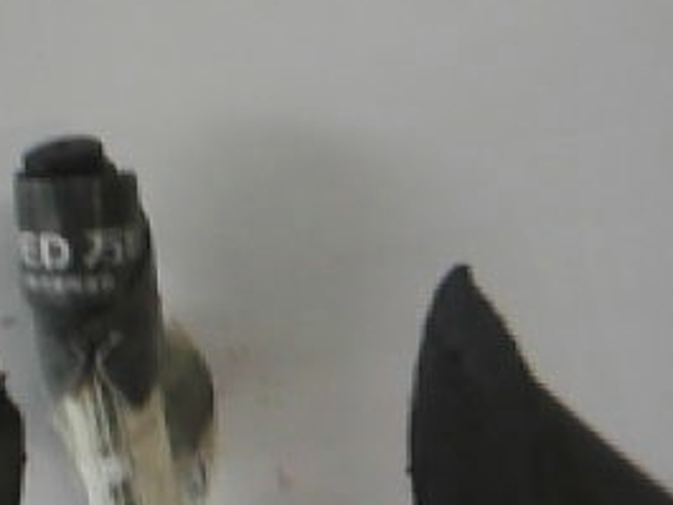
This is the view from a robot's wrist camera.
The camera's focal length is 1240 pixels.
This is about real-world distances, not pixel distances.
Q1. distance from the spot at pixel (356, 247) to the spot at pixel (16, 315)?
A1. Best guess: 6.3 centimeters.

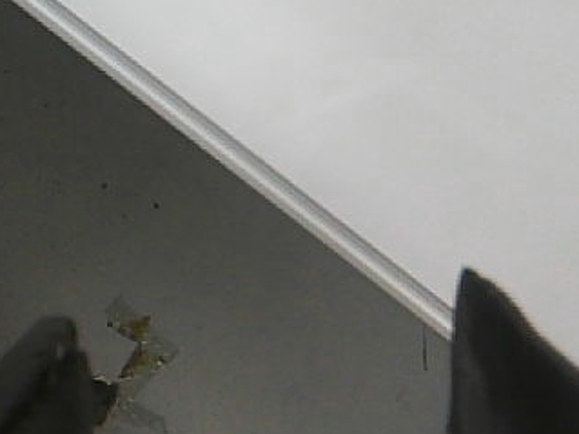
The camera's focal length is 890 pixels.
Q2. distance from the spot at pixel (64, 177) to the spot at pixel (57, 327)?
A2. Best guess: 98.9 centimeters.

